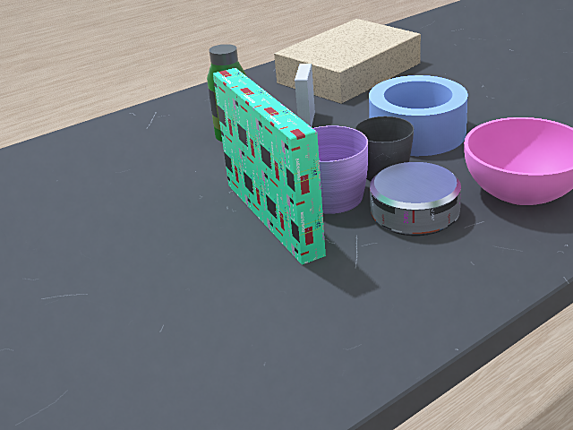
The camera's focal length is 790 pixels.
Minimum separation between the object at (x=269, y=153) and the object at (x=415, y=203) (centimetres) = 6.3
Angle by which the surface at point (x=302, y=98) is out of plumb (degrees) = 0
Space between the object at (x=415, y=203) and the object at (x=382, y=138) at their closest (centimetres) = 1.5
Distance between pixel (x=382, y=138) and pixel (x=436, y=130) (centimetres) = 5.8
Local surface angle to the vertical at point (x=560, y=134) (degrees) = 6
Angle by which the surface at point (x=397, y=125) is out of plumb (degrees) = 5
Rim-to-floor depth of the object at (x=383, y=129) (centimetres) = 4.7
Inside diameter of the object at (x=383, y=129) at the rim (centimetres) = 5.8
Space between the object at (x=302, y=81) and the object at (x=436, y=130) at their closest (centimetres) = 6.9
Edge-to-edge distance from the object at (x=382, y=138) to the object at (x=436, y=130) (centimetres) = 1.3
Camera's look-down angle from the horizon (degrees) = 32
